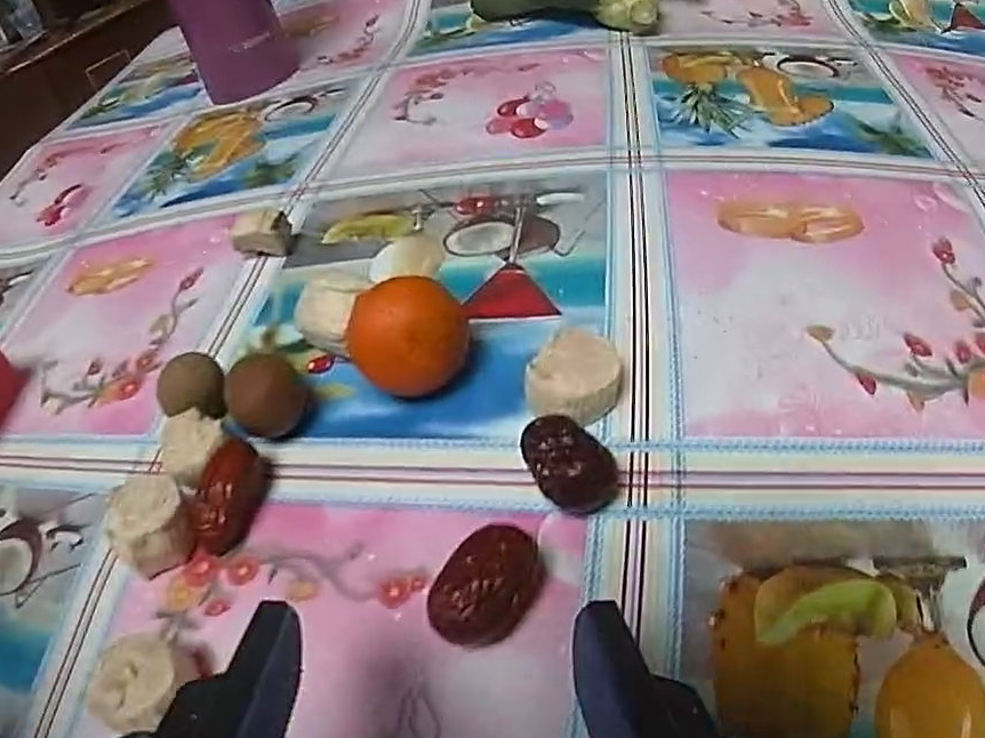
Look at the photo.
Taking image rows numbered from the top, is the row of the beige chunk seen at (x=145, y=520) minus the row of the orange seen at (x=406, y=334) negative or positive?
positive

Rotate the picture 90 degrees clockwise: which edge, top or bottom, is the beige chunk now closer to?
top

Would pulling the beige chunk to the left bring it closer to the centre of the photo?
no

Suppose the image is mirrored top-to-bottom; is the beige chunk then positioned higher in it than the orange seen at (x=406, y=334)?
yes

